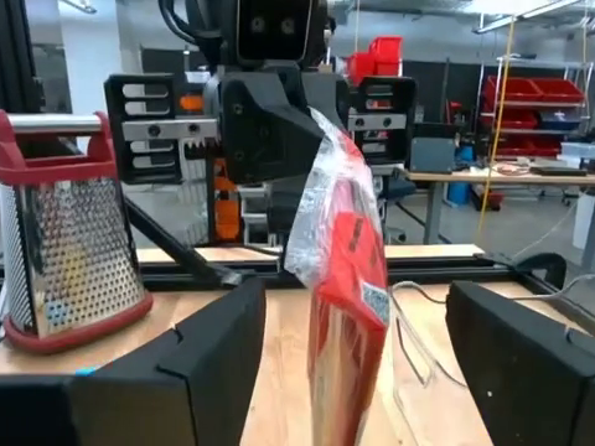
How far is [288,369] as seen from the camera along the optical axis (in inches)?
16.97

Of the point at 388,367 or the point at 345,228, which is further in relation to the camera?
the point at 388,367

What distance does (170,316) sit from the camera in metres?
0.539

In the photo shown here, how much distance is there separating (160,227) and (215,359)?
55.9cm

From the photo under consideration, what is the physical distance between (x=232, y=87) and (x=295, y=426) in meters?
0.295

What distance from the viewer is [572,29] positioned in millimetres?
4488

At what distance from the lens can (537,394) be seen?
6.6 centimetres

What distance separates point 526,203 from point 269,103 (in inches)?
193.58

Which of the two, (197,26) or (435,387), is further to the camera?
(435,387)

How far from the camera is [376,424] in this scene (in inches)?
14.02

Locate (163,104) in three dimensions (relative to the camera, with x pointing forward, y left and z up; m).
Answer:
(0.211, 0.070, 0.061)

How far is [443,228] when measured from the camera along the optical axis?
3.470m

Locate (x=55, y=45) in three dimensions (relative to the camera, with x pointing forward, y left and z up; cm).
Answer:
(438.3, 259.6, 191.0)

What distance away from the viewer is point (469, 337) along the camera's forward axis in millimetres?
90

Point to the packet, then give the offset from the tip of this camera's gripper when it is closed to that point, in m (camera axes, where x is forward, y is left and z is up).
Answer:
[343,285], offset (-0.018, 0.005, 0.005)

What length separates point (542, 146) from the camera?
4.103 m

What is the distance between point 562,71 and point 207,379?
574.3 cm
